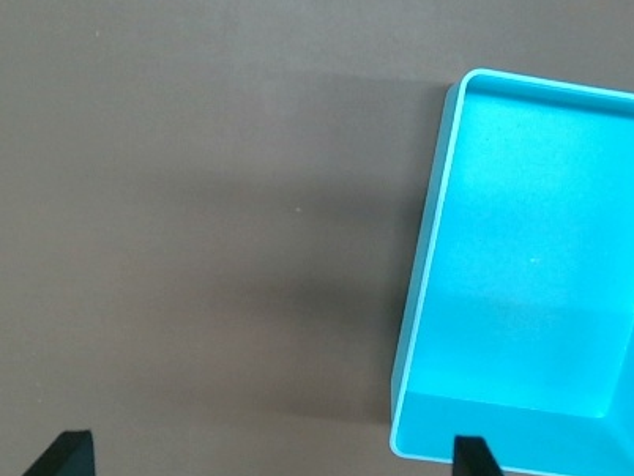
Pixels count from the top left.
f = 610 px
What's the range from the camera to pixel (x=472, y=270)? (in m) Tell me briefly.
From the viewpoint of this photo, pixel (x=472, y=270) is 0.574 meters away.

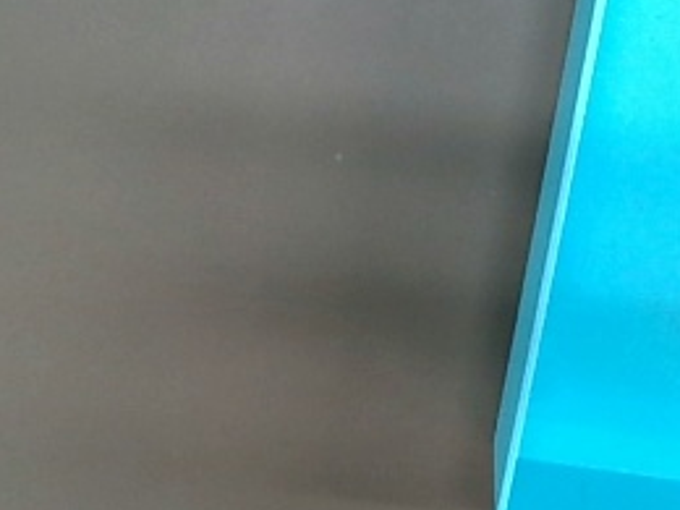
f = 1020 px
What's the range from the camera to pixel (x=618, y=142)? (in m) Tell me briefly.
From the viewpoint of this photo, pixel (x=618, y=142) is 0.550 meters away.

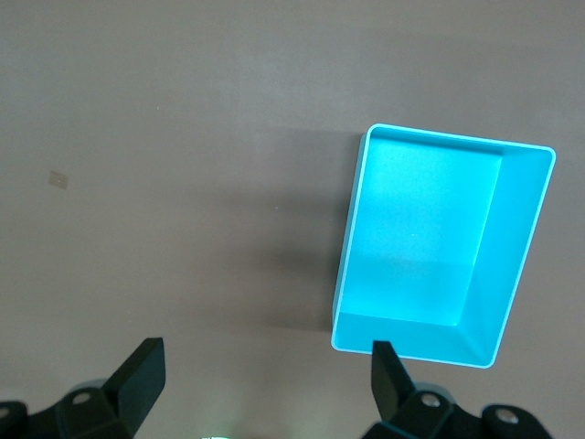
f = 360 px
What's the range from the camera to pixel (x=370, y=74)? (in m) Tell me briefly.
From the viewpoint of this photo, pixel (x=370, y=74) is 0.514 meters away.

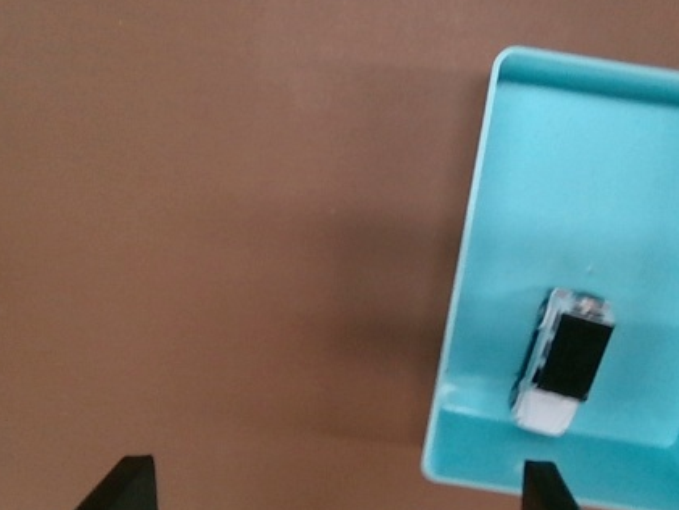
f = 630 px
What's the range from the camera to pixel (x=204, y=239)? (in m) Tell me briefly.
From the viewpoint of this photo, pixel (x=204, y=239) is 0.561 meters away.

